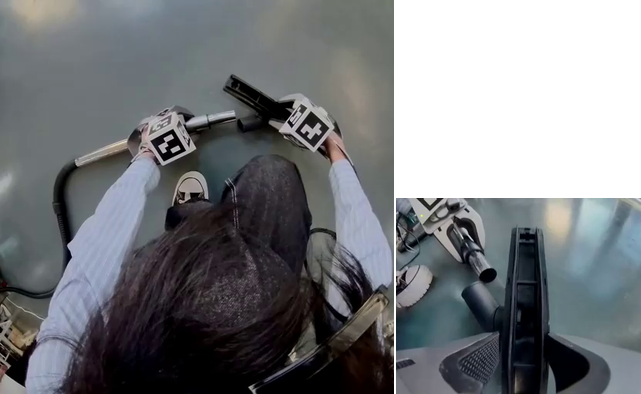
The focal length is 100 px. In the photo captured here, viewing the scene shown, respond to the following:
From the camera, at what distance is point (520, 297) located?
117mm

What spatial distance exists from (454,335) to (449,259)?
233 millimetres

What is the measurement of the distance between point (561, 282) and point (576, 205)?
0.426 meters

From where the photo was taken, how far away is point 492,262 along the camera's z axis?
22.3 cm

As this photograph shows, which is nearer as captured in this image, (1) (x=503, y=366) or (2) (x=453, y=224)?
(1) (x=503, y=366)

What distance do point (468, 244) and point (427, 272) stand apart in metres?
0.135

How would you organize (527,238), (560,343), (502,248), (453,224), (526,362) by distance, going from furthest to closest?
(502,248), (453,224), (527,238), (526,362), (560,343)

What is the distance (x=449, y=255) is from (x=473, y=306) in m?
0.259

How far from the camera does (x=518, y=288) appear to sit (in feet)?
0.385

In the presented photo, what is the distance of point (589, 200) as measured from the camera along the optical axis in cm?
32.5

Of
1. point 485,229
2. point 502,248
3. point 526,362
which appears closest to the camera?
point 526,362

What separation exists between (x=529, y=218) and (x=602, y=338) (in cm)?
38.4

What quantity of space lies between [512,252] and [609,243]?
255mm

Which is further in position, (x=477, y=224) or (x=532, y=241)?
(x=477, y=224)

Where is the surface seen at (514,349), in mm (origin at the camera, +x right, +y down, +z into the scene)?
(-5, 59, 109)

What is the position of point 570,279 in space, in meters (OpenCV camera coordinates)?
(0.092, -0.027, 0.167)

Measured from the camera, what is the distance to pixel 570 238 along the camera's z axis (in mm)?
213

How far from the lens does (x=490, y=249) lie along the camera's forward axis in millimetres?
247

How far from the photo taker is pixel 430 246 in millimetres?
345

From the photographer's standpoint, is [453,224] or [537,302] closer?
[537,302]

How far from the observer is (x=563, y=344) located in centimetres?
8.1

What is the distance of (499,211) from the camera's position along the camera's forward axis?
381 mm

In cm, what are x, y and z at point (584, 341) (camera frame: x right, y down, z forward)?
(5.7, 4.1, 7.9)
